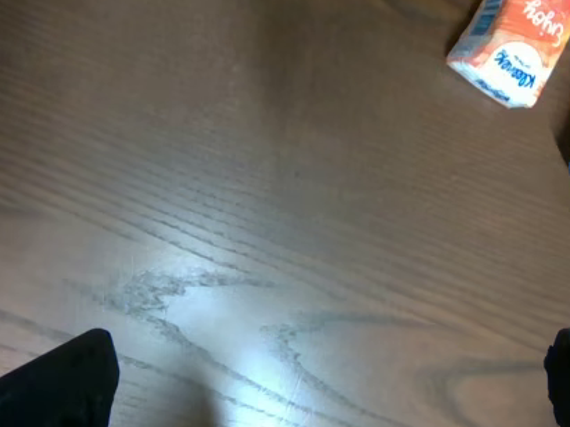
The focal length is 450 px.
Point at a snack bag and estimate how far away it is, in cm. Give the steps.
Location: (505, 54)
Edge pixels: (480, 7), (560, 52)
Span in the image = sqrt((560 - 480)^2 + (52 - 7)^2) = 92 px
True span: about 5.2 cm
Depth = focal length * true span / span in the image = 450 * 5.2 / 92 = 25.4 cm
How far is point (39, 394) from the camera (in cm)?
7.1
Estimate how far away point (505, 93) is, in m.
0.261
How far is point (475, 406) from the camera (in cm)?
31.9
